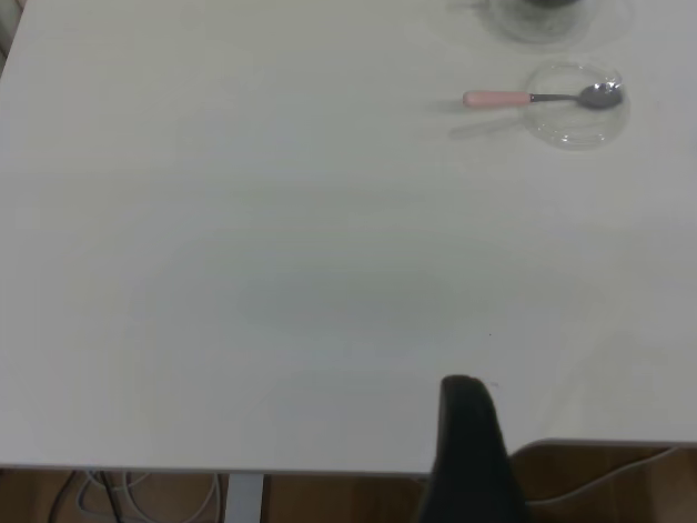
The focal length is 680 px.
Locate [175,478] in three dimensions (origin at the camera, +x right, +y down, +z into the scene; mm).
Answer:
(-321, 404, 1274)

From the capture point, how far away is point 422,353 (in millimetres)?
474

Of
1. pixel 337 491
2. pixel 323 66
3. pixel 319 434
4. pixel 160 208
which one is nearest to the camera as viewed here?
pixel 319 434

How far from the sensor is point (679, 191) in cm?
52.7

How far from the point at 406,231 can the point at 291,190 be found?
0.319ft

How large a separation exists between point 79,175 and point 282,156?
0.161 metres

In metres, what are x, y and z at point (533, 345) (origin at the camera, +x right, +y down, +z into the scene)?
(0.129, 0.059, 0.475)

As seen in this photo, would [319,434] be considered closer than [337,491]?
Yes

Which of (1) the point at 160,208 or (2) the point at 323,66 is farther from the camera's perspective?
(2) the point at 323,66

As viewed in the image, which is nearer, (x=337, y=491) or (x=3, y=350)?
(x=3, y=350)

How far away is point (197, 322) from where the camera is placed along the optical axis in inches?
19.22

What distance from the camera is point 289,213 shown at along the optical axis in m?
0.527

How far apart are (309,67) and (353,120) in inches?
2.72

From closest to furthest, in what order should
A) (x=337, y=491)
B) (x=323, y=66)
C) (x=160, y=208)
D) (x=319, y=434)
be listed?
(x=319, y=434), (x=160, y=208), (x=323, y=66), (x=337, y=491)

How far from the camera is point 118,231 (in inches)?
20.61

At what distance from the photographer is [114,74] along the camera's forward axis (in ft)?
1.945

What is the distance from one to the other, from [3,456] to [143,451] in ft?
0.298

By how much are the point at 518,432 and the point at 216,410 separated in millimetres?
202

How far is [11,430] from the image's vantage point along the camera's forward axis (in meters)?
0.458

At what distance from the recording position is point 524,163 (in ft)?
1.782

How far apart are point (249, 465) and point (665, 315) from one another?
306 millimetres

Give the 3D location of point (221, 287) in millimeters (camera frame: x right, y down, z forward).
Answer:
(-93, 19, 500)

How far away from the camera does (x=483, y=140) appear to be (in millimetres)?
555
